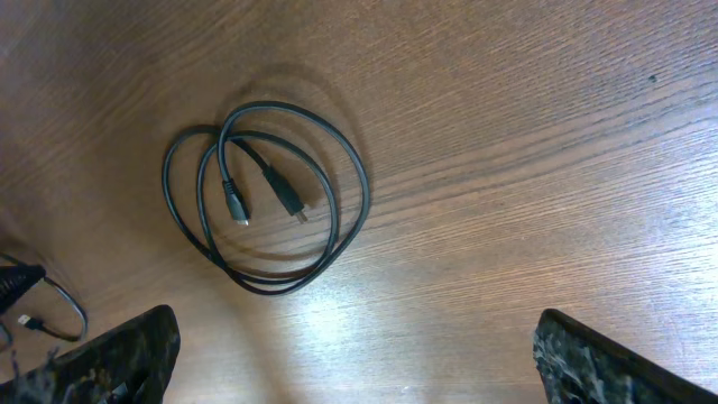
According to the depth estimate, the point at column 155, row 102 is 30.4 cm from the camera.
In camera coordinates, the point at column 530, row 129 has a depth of 21.7 cm.
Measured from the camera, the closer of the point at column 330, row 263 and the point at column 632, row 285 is the point at column 632, row 285.
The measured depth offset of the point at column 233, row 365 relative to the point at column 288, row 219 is 13.2 cm.
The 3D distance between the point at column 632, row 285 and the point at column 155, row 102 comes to 38.2 cm.
